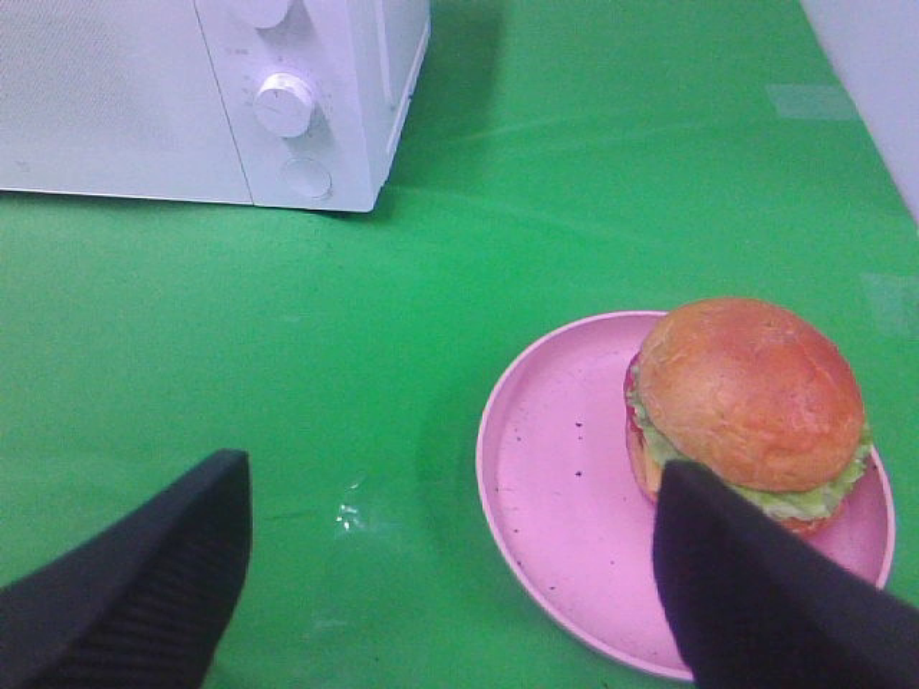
| the pink plate @ (569,516) L/R of the gripper | Right. |
| the round button @ (285,104) target offset from the gripper tips | Left 4.0 inches, up 1.4 inches and forward 14.5 inches. |
| sideways move to the microwave @ (218,101) | Left 5.9 inches. |
| lateral move to align with the burger @ (738,388) | Right 4.8 inches. |
